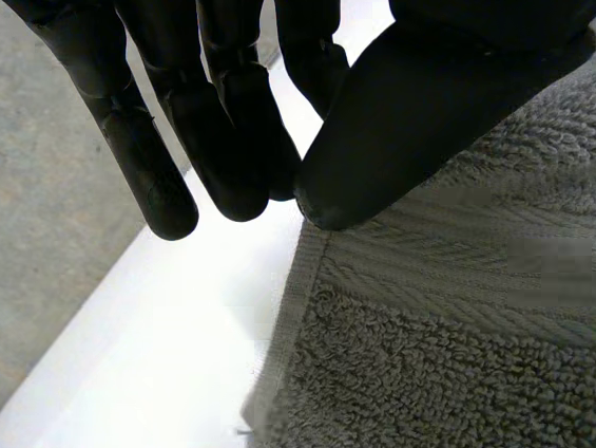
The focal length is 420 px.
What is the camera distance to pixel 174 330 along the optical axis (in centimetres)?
33.9

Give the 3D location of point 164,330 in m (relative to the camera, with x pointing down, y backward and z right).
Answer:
(0.090, -0.348, -0.114)

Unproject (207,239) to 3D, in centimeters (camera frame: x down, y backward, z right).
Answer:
(1.5, -39.5, -8.7)

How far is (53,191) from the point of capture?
0.468 metres

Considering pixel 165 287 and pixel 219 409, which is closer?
pixel 219 409

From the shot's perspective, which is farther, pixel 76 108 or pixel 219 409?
pixel 76 108

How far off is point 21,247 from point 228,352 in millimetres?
327

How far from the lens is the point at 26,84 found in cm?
43.6

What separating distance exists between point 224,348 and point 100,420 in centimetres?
13.9

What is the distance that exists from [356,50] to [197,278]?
11.34 inches

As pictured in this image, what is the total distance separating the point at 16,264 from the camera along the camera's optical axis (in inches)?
18.16

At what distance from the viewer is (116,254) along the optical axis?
1.692 feet

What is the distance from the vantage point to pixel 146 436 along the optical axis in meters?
0.285

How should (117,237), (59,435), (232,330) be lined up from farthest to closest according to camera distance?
(117,237) > (59,435) > (232,330)

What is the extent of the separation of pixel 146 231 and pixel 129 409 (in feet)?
0.805

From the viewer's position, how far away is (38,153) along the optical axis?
0.453 meters

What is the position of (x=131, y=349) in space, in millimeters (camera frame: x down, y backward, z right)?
(111, -364, -148)

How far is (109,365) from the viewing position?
14.71 inches

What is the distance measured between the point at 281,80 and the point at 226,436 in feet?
1.384

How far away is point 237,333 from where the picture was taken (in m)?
0.287

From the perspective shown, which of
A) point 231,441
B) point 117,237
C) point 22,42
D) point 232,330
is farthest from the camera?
point 117,237

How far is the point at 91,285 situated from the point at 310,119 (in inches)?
13.29

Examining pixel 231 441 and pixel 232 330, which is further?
pixel 232 330
